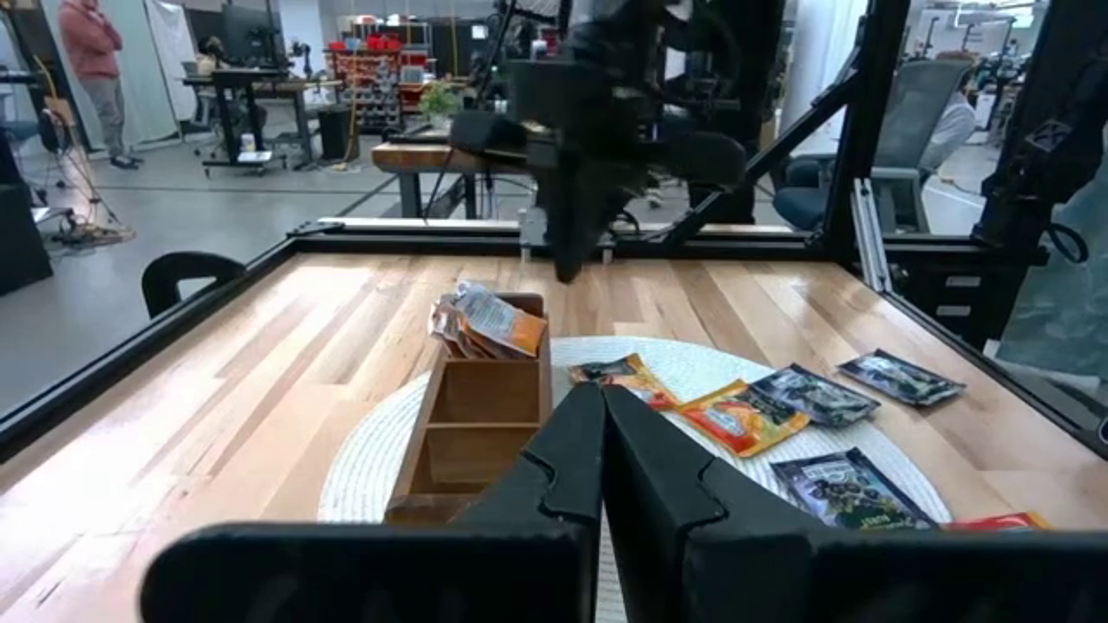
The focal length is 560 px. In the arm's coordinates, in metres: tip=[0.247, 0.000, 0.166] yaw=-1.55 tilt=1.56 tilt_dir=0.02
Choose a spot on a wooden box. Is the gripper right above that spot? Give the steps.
Wooden box: at (487, 398)
Where the gripper would land: below the picture
Offset right in the picture: about -0.058 m
Offset up in the picture: about 0.241 m
Picture right, in the arm's axes = (cos(yaw), sin(yaw)) = (cos(-1.55), sin(-1.55)) = (0.021, -1.000)
Picture up, in the arm's axes = (-sin(yaw), cos(yaw)) = (1.000, 0.021)
Move = offset right * picture right + offset up * picture up = -0.058 * (0.021, -1.000) + 0.241 * (1.000, 0.021) = (0.240, 0.063) m
Goal = tip + move = (0.247, 0.000) + (0.240, 0.063) = (0.487, 0.063) m
Distance to move = sqrt(0.240^2 + 0.063^2) = 0.248 m
Lined up (within 0.02 m)? 0.248 >= 0.02, so no
